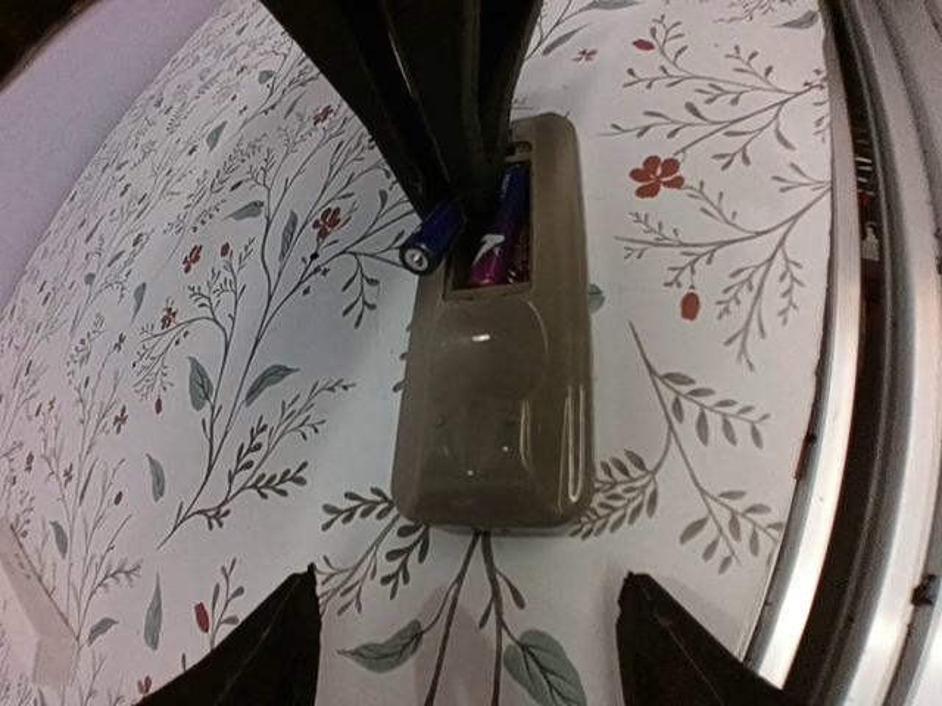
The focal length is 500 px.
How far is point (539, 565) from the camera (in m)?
0.12
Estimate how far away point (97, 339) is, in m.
0.26
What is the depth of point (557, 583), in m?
0.11
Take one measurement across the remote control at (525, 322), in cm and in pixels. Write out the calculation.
True span ≈ 4.7 cm
Edge pixels: (412, 322), (589, 322)
Span in the image = 589 − 412 = 177 px
